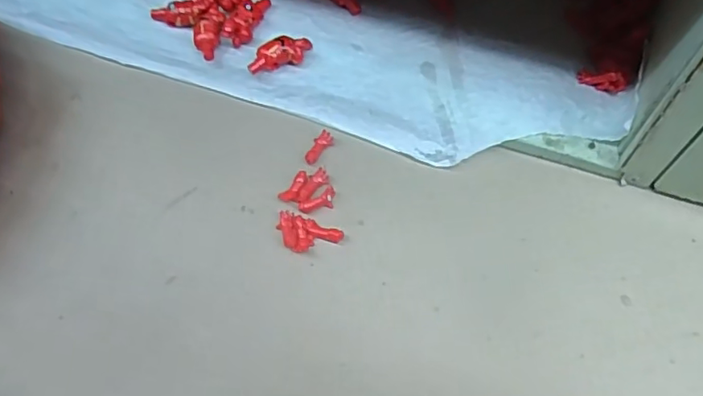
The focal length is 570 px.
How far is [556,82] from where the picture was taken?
344 mm

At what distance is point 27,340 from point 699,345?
1.139 feet

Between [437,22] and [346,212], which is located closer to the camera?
[346,212]

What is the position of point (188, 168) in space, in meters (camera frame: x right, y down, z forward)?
(-0.098, -0.018, 0.342)

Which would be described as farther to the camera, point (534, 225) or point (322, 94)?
point (322, 94)

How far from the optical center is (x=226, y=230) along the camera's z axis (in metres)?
0.324

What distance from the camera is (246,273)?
0.313 meters

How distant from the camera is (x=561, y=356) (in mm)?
291

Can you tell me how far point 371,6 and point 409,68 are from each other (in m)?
0.055

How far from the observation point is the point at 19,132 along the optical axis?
1.162 ft

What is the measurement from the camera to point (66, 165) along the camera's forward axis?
1.116ft

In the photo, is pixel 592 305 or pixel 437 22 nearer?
pixel 592 305

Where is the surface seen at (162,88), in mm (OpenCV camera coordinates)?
(-120, -69, 361)

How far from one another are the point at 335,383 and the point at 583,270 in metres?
0.148

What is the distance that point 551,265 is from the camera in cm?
31.1

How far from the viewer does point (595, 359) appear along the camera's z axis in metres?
0.290

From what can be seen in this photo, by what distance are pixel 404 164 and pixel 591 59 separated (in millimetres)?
133

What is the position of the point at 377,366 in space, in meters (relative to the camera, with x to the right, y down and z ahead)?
(0.013, 0.087, 0.292)

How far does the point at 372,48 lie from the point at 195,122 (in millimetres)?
121

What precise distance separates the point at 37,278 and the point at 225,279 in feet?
0.330

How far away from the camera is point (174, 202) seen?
0.331 m
